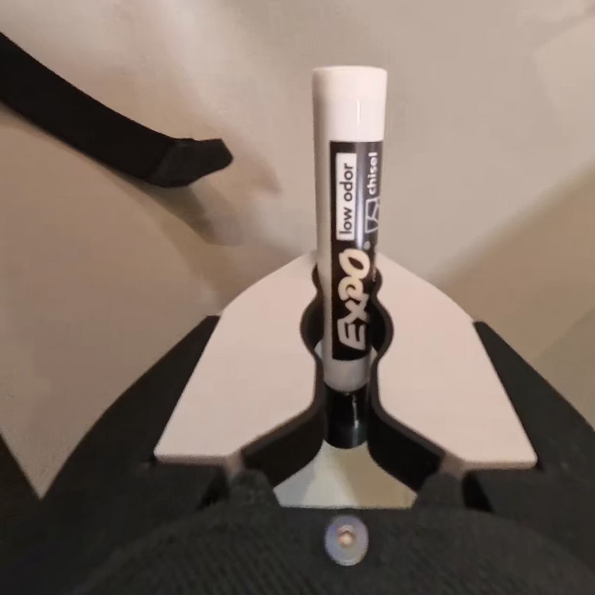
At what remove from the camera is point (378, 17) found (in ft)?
0.62

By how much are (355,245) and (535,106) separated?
19.6 cm

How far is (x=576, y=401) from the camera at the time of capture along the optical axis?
20.6cm

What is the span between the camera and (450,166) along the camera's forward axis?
19.4cm

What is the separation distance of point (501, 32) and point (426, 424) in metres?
0.25

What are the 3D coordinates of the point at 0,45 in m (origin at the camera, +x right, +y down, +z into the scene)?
(-0.107, -0.094, 0.151)

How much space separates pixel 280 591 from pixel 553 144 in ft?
0.85

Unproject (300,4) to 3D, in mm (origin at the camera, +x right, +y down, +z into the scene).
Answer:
(3, -146, 181)

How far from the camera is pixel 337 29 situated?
184 mm

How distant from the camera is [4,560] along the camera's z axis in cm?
21.6

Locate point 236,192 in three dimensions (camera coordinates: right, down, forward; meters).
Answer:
(-0.025, -0.049, 0.174)

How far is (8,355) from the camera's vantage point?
15.9cm

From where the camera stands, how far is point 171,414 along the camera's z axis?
0.08 meters

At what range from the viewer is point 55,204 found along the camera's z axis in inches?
6.38

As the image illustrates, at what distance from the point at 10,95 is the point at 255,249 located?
0.350 feet

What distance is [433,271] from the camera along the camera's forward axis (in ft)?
0.63
